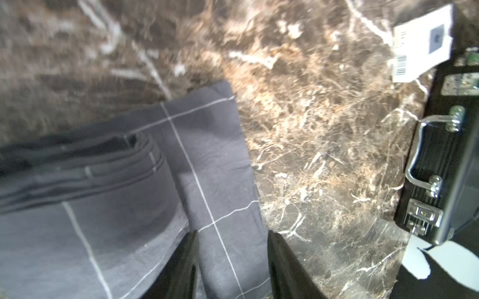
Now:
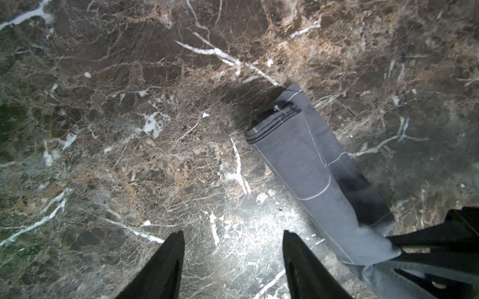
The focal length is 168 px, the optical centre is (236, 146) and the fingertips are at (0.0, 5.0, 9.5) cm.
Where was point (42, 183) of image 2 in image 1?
out of view
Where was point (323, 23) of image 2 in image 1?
[276, 66]
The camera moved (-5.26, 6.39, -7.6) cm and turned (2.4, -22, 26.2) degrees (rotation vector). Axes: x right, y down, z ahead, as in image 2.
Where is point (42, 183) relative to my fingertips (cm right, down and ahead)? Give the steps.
Same point in image 1: out of view, so can't triangulate
Depth by eye ≈ 18.7 cm
Right of the camera ≈ -21.8 cm
Down from the camera ≈ 3.9 cm
From the fingertips = (right, down, depth) − fingertips = (-21.8, 3.9, 18.7) − (0.0, 5.0, 9.5) = (-21.8, -1.1, 9.2) cm
Is that point where the fingertips would close? no
